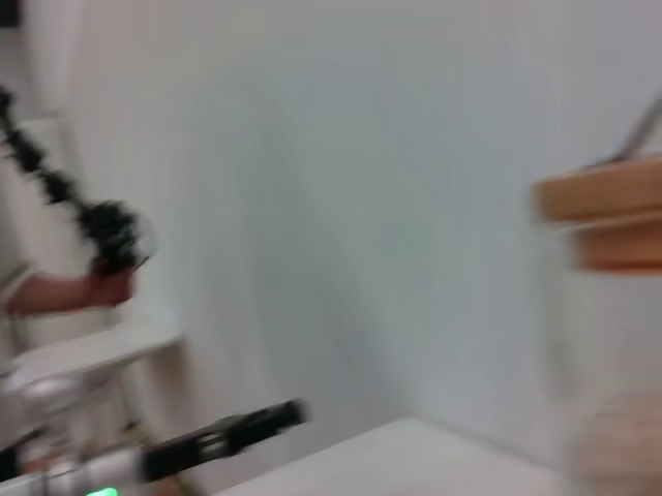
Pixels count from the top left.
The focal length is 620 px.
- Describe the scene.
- A blurry, tilted view shows a large pale wall with white surfaces in front of it. On the left, a hand holds a dark object near a white surface, and a black and white device with a green light is at the lower left. On the right edge is something tan or orange-brown above a pale, blurry shape.
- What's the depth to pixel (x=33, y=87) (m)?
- About 3.02 metres from the camera.
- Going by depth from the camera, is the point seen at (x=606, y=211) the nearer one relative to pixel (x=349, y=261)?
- yep
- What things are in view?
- Pale wall, white surfaces, hand, dark object, black and white device, tan object
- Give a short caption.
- A blurry, tilted shot of a pale room with a hand gripping a dark object.
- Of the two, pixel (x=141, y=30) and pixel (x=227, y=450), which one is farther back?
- Pixel (x=141, y=30) is the more distant one.
